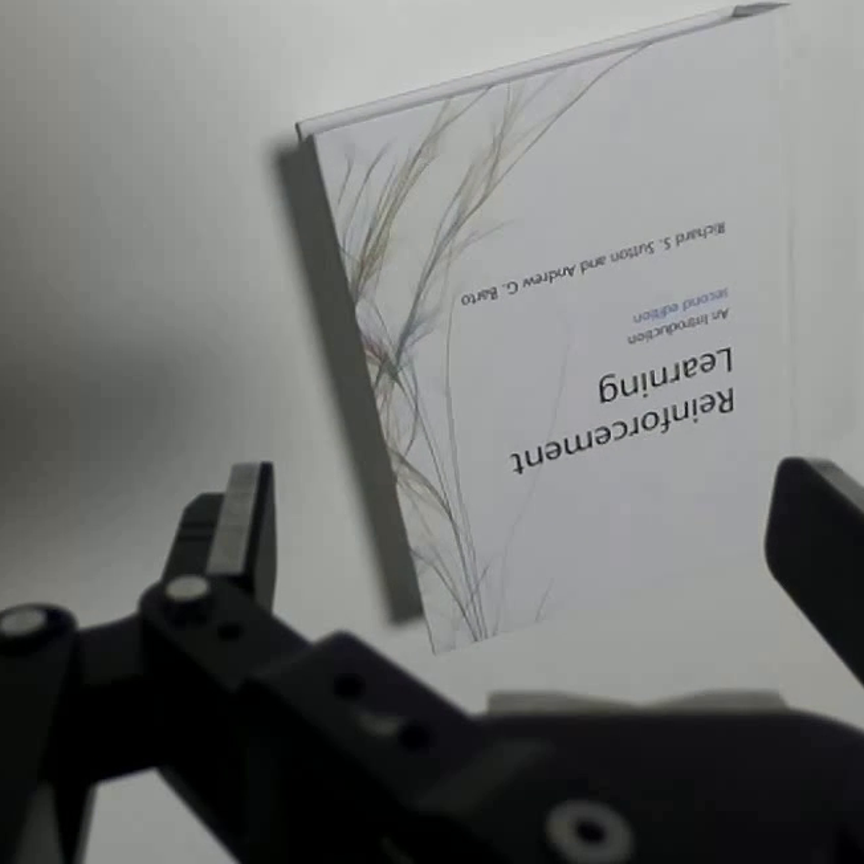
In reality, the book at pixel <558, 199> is 17.8 cm wide.
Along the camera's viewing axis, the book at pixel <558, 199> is 33.6 cm out.
